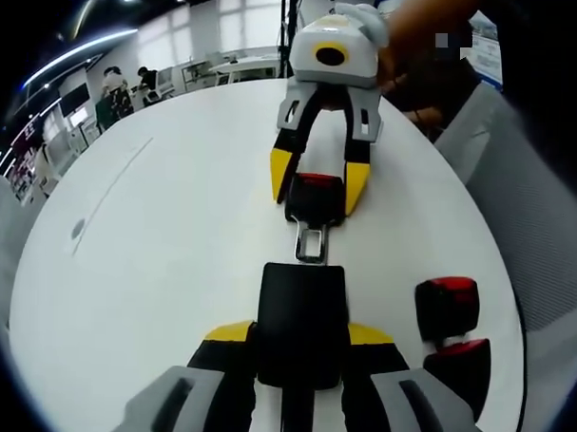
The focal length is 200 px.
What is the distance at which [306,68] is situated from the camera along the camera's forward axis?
5.79 inches

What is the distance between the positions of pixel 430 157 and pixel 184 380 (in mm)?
388

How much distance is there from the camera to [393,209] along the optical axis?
0.19m

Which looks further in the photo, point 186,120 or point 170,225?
point 186,120

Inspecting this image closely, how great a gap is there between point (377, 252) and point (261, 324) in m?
0.12

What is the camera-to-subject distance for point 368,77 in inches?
5.40

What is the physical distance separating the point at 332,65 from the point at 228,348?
215mm

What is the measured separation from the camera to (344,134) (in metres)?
0.30

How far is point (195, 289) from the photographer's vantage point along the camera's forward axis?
146 millimetres

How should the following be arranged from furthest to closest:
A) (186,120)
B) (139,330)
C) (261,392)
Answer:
(186,120) > (139,330) > (261,392)

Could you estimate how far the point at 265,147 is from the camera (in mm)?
274

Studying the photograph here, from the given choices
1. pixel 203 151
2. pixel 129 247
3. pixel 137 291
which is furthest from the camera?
pixel 203 151

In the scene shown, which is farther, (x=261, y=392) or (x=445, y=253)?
(x=445, y=253)

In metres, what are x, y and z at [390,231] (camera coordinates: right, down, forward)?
(0.098, 0.014, 0.176)

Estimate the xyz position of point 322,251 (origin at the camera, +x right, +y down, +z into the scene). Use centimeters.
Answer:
(2.8, 2.8, 16.0)

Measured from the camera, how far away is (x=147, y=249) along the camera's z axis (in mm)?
172

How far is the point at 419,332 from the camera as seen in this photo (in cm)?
11.3

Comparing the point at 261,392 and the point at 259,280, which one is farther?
the point at 259,280

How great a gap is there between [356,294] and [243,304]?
0.09m

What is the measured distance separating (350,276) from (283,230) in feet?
0.23

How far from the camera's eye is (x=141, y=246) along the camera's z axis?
0.17 m

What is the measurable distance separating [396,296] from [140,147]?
508 millimetres

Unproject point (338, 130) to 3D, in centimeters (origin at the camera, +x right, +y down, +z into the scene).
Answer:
(8.2, -14.4, 30.8)
